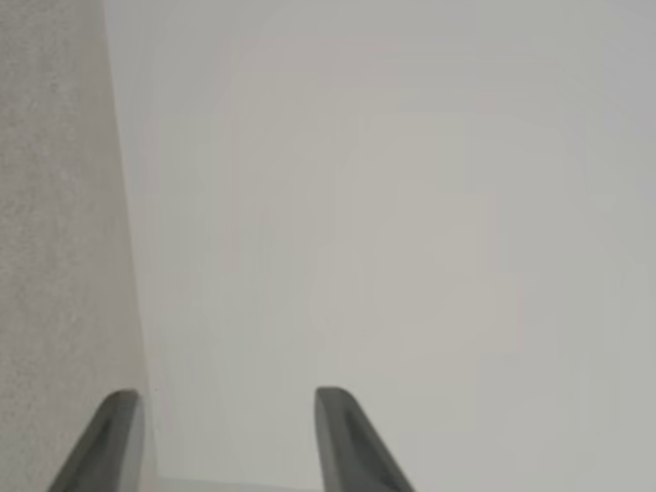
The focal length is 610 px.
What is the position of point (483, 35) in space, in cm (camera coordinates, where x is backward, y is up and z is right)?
(-55.1, 16.9, 12.4)

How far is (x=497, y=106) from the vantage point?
1.871ft

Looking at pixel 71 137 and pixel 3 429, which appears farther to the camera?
pixel 71 137

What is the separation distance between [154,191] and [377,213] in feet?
0.70

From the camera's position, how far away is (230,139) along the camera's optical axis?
1.894ft

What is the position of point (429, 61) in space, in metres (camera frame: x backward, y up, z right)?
(-0.558, 0.152, 0.082)

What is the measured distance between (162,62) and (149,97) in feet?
0.10

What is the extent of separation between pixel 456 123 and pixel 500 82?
0.05 m

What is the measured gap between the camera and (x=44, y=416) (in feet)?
0.79

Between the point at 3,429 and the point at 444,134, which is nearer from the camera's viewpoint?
the point at 3,429

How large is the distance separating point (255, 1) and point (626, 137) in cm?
33.8

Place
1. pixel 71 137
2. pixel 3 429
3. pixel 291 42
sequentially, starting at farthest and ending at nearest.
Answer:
pixel 291 42 → pixel 71 137 → pixel 3 429

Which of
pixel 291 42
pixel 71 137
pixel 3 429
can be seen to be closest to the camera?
pixel 3 429

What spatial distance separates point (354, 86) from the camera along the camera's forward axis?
564 mm

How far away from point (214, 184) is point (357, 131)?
14.0 centimetres

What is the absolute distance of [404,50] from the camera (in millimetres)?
556

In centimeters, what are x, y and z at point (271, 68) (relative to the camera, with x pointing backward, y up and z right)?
(-55.9, 15.2, -5.1)

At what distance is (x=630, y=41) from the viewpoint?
556mm

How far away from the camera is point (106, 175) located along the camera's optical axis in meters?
0.35

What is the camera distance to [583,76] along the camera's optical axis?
563 mm

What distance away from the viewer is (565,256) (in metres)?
0.62

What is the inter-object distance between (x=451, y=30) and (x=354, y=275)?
0.23 m
